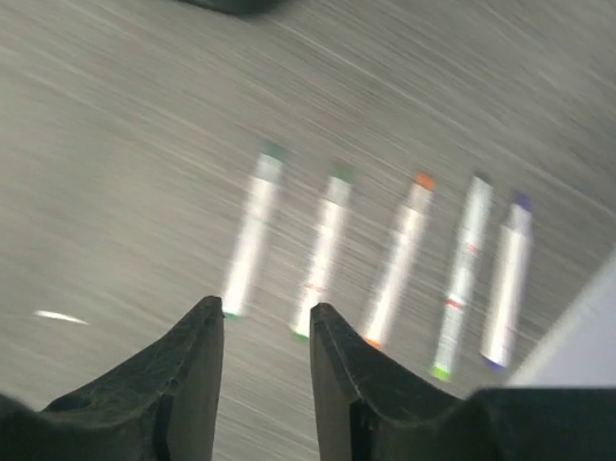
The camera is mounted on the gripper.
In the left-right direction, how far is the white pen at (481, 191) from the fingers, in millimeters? 124 millimeters right
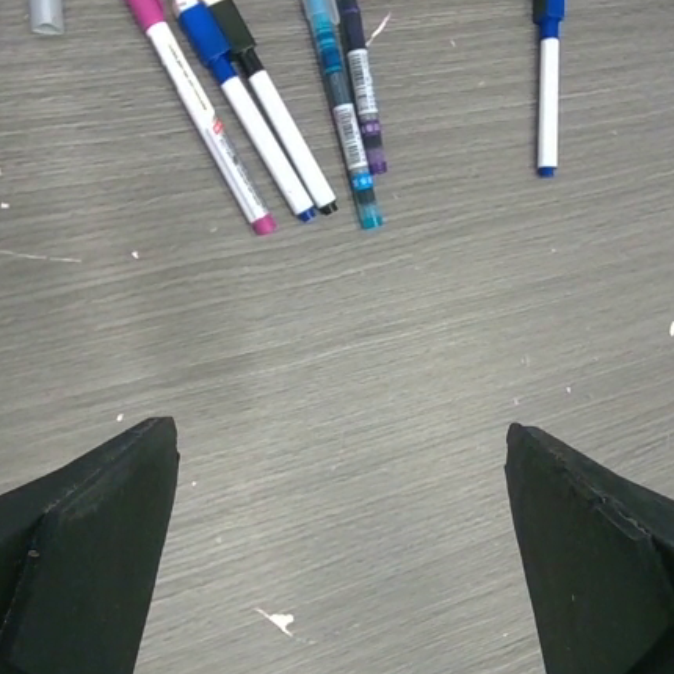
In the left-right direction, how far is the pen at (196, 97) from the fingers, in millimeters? 65 millimeters left
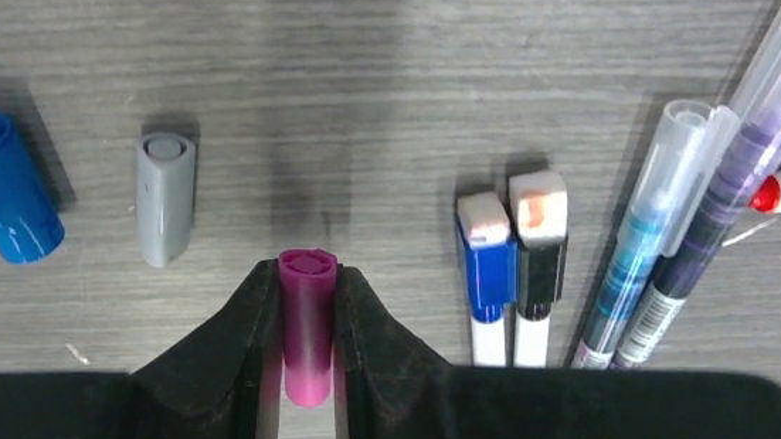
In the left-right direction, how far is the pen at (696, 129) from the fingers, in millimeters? 83 millimeters right
